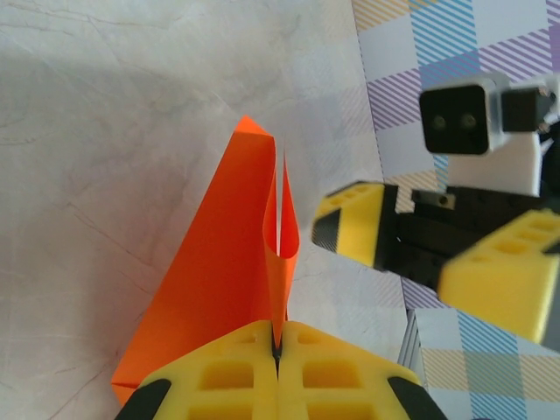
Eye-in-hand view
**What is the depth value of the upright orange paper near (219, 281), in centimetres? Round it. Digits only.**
14

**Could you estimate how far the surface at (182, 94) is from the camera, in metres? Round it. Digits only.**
0.18

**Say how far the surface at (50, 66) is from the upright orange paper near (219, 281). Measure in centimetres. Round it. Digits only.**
10

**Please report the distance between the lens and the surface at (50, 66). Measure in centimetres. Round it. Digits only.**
12

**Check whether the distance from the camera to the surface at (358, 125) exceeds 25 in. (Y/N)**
N

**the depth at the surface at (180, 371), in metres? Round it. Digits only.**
0.06

